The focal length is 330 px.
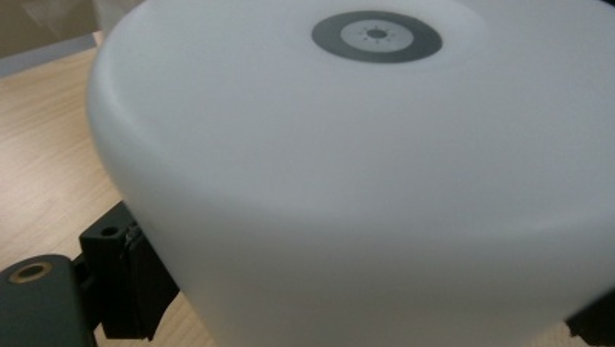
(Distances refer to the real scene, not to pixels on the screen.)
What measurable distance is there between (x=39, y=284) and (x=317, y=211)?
5.7 cm

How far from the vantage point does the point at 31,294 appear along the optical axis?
6.1cm

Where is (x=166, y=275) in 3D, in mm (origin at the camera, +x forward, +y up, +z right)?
(83, -25, -35)

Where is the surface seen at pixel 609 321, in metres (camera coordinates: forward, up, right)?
(0.070, -0.032, 0.065)

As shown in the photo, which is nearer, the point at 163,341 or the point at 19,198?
the point at 163,341

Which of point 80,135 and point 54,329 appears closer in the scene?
point 54,329

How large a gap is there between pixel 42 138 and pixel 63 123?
0.03m

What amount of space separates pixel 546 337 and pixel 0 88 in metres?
0.53

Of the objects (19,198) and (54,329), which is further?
(19,198)

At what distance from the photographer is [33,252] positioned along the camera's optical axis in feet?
0.66

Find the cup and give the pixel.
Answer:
[369, 181]

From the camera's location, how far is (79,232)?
0.21 metres

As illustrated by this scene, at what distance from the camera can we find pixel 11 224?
21.7 centimetres

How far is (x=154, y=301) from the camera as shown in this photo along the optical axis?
3.11 inches

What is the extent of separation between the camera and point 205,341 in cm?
16.3

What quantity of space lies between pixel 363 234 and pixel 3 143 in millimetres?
361

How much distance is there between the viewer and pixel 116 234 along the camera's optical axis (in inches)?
2.79

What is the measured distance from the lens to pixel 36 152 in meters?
0.28
